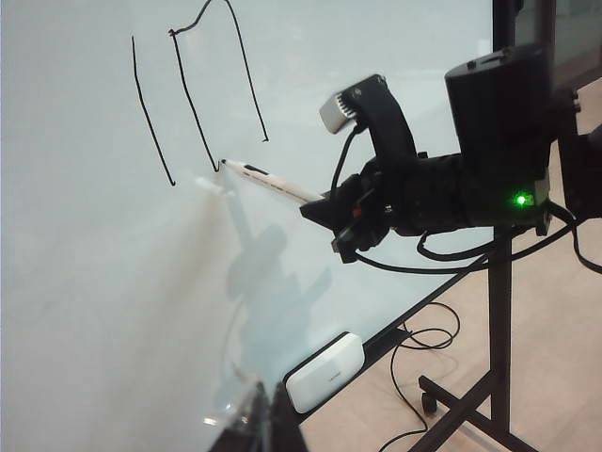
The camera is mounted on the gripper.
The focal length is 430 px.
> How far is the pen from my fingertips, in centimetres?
~31.4 cm
